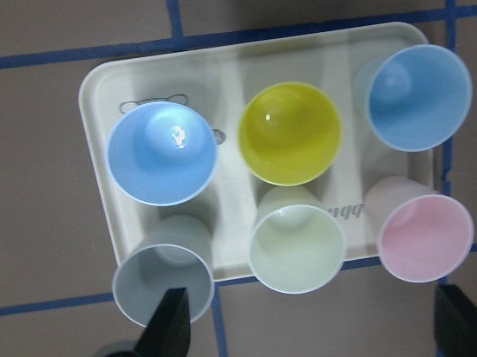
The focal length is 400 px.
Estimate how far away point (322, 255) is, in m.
0.326
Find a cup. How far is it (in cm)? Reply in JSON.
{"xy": [413, 93], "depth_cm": 33.8}
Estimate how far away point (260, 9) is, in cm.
34.3
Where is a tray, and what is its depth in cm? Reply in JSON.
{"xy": [212, 80], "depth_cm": 35.0}
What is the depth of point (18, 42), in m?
0.333
